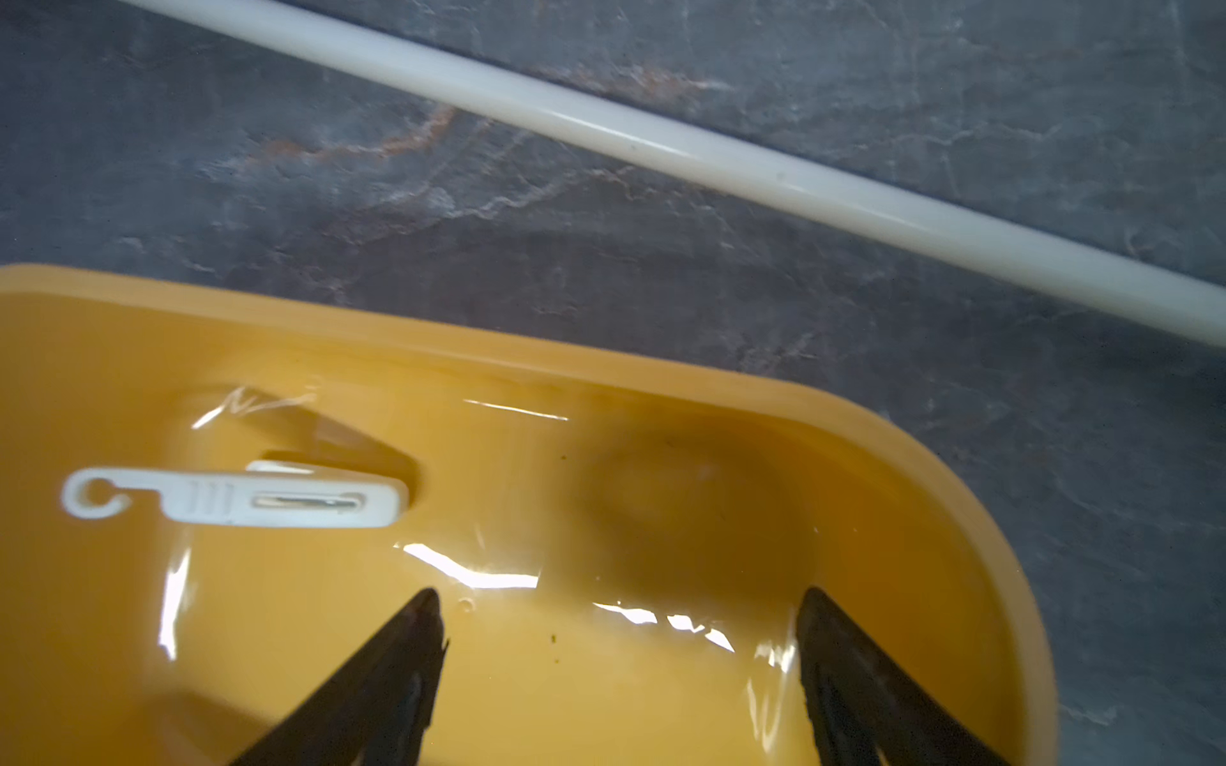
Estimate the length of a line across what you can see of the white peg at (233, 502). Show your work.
True size ~ 1.6 cm
Edge pixels: (233, 526), (234, 473)
Apparent size = sqrt((234 - 233)**2 + (526 - 473)**2) = 53 px
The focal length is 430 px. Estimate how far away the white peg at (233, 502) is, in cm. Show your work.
Distance from the camera = focal length * true size / apparent size = 430 * 1.6 / 53 = 13.0 cm
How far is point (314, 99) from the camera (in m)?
0.15
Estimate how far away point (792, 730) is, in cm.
12.9
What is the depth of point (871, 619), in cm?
12.2
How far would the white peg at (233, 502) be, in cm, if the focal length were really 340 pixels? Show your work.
Distance from the camera = focal length * true size / apparent size = 340 * 1.6 / 53 = 10.3 cm
